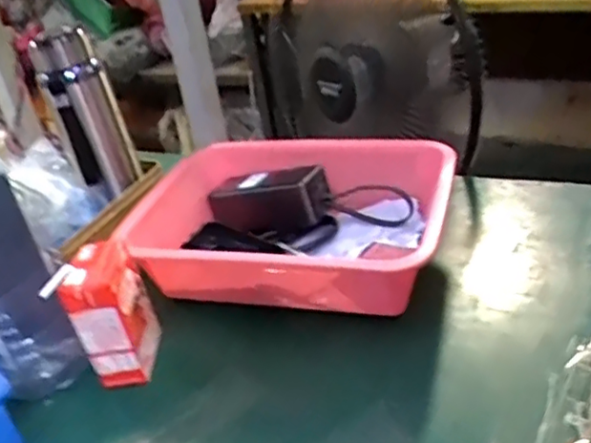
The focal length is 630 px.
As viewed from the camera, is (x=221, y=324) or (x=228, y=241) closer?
(x=221, y=324)

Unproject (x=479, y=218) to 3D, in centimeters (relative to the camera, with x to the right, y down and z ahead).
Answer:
(19.8, -0.4, 67.6)

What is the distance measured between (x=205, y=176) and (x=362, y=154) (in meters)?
0.181

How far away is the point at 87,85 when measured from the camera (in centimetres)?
67.3

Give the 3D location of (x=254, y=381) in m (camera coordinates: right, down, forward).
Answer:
(-0.033, 0.128, 0.504)

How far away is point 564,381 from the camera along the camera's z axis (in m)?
0.464

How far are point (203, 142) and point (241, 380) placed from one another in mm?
291

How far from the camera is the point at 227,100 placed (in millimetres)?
2007

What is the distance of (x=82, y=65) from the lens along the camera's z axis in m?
0.667

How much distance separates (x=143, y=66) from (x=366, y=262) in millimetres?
1513

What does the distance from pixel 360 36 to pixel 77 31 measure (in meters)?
0.376

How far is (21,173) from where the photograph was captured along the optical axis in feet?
2.559

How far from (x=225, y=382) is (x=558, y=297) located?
29.4 cm

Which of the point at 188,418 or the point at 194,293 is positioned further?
the point at 194,293

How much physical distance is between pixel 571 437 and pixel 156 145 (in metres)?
1.828

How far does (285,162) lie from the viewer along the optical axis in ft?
2.336

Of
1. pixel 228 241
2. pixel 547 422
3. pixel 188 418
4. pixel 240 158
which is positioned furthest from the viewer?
pixel 240 158

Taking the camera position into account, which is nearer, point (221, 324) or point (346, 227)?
point (221, 324)

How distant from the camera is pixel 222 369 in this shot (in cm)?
52.1

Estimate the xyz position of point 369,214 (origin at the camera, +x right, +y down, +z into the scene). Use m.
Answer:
(0.077, -0.007, 0.657)

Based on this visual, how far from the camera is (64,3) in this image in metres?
2.112

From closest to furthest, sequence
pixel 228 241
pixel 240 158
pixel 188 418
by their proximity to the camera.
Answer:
pixel 188 418 < pixel 228 241 < pixel 240 158

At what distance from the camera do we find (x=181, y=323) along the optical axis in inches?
23.22
